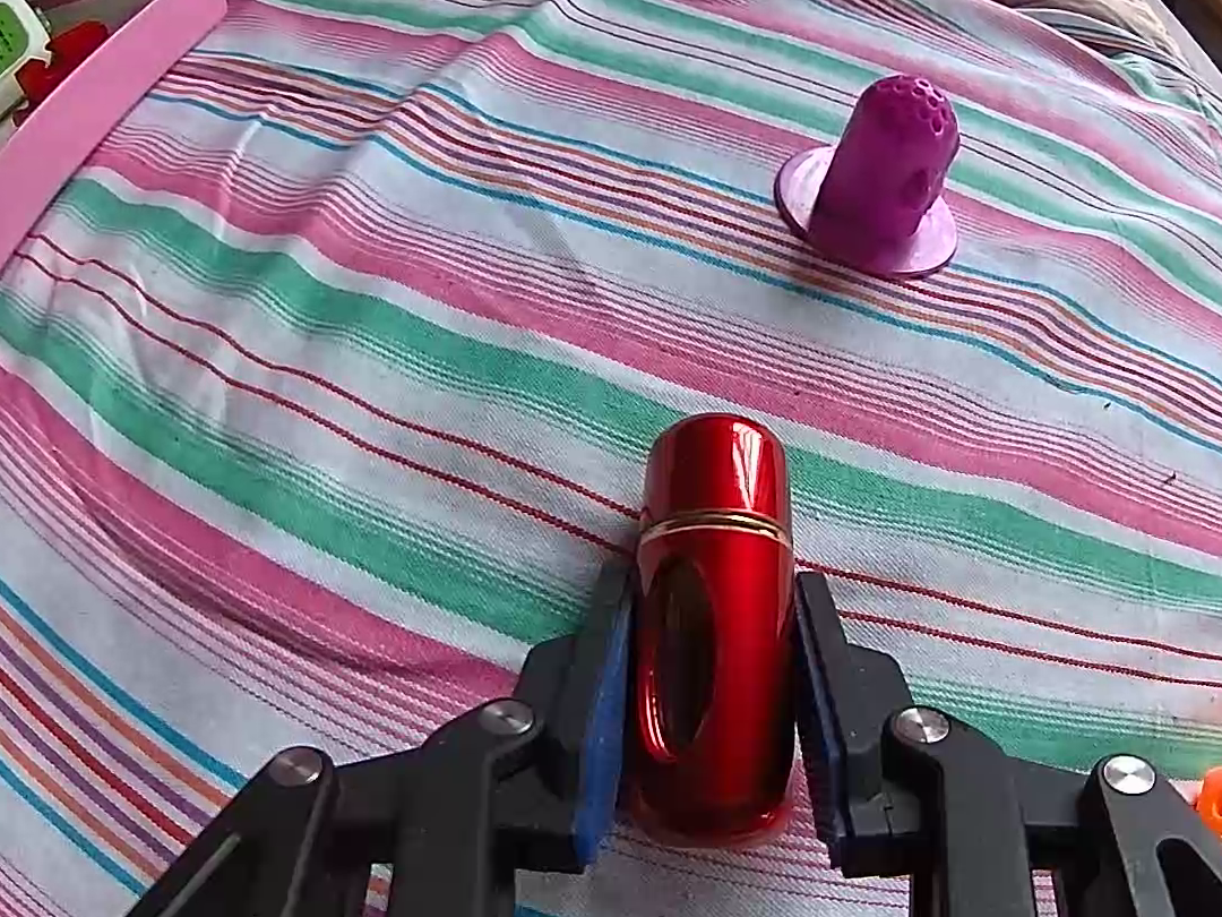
1. The red metallic cylinder at pixel [710, 752] less wide than 57 millimetres? (yes/no)
yes
2. Depth estimate for the red metallic cylinder at pixel [710, 752], please. No need to be exact. Say it as you would aloud.
ninety-two millimetres
3. need distance the red metallic cylinder at pixel [710, 752] to the purple perforated cap at pixel [867, 205]
No need to be exact. Say it as you would aloud.
one hundred forty-five millimetres
